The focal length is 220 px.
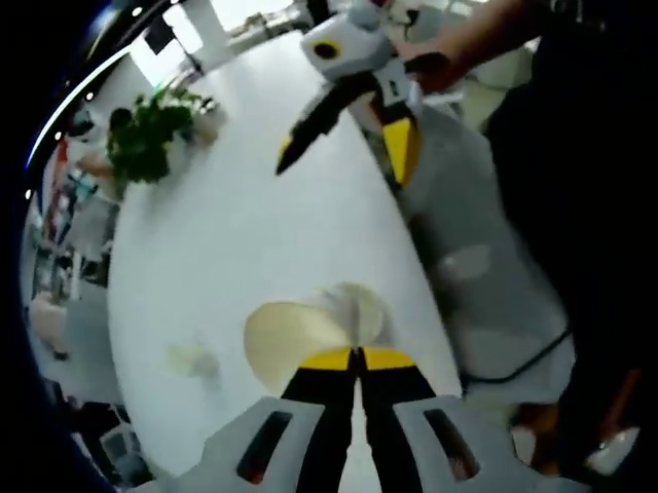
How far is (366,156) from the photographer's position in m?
0.401

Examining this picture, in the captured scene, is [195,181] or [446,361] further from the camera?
[195,181]

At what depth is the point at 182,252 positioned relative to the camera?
0.422 meters

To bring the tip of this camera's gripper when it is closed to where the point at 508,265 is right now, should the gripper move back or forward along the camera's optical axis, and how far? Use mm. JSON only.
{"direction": "forward", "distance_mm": 87}

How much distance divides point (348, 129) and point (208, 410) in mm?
696

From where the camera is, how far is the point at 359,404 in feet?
0.907

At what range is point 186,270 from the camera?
1.321 ft

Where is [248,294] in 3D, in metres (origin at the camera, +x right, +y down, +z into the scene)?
(-0.186, 0.074, 0.358)

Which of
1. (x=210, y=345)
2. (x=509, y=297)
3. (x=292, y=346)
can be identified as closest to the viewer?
(x=292, y=346)

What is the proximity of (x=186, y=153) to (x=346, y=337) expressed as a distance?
79.8 centimetres

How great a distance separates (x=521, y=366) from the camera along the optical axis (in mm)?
172

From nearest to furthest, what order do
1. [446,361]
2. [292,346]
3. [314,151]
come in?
[292,346] → [446,361] → [314,151]

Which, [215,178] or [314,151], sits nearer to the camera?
[314,151]

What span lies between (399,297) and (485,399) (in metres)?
0.217

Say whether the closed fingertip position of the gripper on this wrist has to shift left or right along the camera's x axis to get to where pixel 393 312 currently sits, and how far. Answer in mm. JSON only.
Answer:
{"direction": "right", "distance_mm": 64}

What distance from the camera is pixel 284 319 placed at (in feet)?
0.351

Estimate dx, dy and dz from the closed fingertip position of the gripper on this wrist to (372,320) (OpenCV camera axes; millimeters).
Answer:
(23, 17, 85)

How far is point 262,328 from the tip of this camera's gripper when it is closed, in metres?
0.050

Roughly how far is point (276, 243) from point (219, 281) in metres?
0.148

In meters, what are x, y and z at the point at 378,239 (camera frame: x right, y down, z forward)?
(0.043, -0.021, 0.347)

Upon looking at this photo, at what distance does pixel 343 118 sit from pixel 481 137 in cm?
34.3

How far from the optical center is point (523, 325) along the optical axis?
181 millimetres

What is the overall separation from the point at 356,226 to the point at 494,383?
1.060 ft

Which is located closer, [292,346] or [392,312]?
[292,346]

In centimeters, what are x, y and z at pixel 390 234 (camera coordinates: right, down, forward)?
(6.2, -2.9, 34.6)

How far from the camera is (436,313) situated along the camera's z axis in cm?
29.9

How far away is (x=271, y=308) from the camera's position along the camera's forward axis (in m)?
0.110
